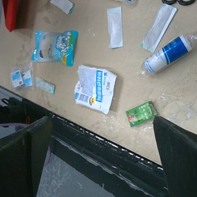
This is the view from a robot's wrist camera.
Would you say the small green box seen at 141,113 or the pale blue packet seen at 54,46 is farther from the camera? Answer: I think the pale blue packet.
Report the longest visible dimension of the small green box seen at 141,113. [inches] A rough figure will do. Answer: Best guess, 2 in.
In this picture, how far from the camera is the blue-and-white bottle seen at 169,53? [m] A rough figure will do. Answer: Roughly 0.30 m.
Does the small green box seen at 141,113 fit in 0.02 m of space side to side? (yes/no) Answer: no
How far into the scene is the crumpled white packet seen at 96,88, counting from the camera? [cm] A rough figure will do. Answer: Approximately 41 cm.
